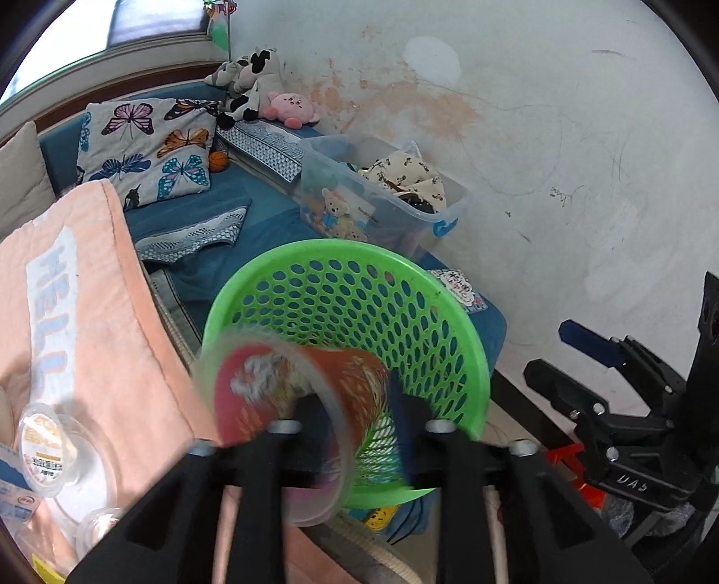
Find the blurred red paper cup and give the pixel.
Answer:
(253, 412)

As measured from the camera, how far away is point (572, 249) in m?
0.587

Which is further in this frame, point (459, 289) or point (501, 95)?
point (459, 289)

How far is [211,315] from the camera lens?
202mm

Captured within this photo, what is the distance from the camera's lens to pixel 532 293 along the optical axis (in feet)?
2.393

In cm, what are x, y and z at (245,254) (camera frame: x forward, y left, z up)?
(66.2, 29.1, 13.1)

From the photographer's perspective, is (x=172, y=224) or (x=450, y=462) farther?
(x=172, y=224)

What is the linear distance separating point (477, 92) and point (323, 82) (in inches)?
22.80

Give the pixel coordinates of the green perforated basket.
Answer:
[360, 288]

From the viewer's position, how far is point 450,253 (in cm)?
86.0

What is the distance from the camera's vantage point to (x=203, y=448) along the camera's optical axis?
0.063 m

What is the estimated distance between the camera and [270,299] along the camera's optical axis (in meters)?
0.289

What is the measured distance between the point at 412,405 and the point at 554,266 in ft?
2.593

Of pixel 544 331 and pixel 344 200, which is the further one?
pixel 544 331

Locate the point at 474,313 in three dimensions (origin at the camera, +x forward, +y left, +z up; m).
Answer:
(0.756, -0.335, -0.021)

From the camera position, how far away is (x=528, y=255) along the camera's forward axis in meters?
0.689

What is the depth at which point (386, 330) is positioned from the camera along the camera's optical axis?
380 millimetres

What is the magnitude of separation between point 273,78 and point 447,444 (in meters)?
1.247

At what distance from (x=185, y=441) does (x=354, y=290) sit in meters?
0.261
